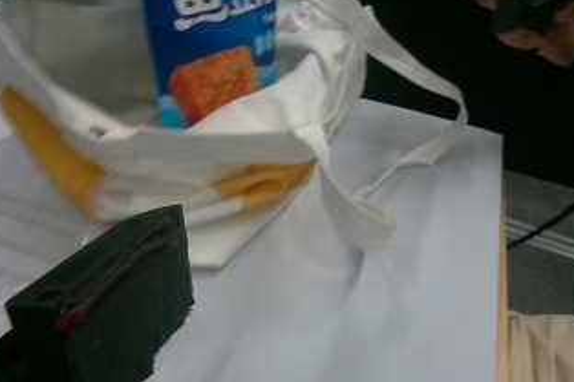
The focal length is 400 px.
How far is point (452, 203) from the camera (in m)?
0.36
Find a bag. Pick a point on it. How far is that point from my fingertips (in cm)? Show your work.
Where the fingertips would meet: at (379, 235), depth ≈ 11.4 cm
Bag: at (55, 41), depth ≈ 24.2 cm
Ahead = object depth − fingertip depth = 24.2 − 11.4 = 12.8 cm
Right of the fingertips ≈ -18.8 cm
Down from the fingertips ≈ -11.1 cm
Straight-line distance = √(ahead² + right² + down²) = √(12.8² + (-18.8)² + (-11.1)²) = 25.3 cm
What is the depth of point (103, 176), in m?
0.24
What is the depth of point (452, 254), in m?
0.32
